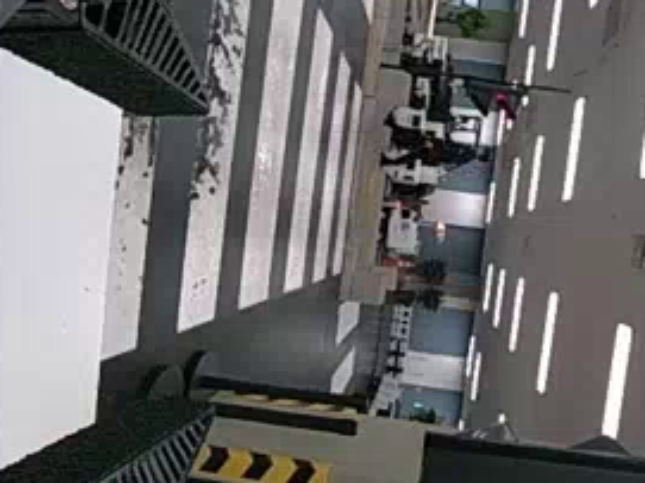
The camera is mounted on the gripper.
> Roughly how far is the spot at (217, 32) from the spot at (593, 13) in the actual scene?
Roughly 530 centimeters.
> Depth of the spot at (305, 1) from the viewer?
Roughly 374 centimeters.
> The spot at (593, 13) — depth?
Roughly 583 centimeters.
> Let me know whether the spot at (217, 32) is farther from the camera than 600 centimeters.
No.
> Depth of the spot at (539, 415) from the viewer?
Roughly 596 centimeters.
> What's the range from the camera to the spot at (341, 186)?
Roughly 578 centimeters.
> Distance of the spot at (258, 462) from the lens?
Roughly 227 centimeters.
